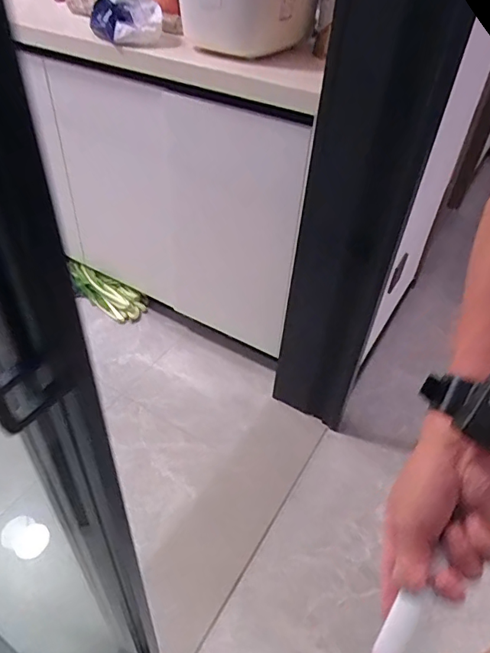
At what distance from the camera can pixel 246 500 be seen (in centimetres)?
118.1

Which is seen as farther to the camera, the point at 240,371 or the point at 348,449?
the point at 240,371

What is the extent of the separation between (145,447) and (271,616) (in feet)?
1.665

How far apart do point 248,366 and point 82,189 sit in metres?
0.737

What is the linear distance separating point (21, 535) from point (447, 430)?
1045 mm

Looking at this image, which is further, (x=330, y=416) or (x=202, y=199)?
(x=202, y=199)

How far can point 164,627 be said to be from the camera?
0.951 metres

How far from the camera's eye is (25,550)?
1.073m

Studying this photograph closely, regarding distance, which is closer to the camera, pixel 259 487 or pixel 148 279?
pixel 259 487

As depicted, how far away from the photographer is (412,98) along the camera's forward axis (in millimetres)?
760

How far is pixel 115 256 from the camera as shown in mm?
1339

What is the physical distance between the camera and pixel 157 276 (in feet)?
4.769

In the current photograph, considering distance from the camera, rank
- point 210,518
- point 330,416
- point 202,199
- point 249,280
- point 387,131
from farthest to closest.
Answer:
point 249,280 > point 202,199 > point 330,416 > point 210,518 > point 387,131

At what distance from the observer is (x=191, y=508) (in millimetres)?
1162

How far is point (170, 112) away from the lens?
116.0 centimetres

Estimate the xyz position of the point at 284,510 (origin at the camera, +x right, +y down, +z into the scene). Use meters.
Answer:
(0.093, 0.444, 1.161)

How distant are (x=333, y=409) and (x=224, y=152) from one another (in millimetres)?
788

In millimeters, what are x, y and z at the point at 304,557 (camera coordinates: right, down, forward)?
(129, 510, 1065)

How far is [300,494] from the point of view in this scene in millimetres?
1192

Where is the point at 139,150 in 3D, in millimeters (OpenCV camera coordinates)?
(-262, -439, 1161)

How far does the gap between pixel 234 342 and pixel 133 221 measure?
0.567 meters

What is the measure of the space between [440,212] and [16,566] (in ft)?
5.243

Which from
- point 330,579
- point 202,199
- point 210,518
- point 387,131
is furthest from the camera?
point 202,199
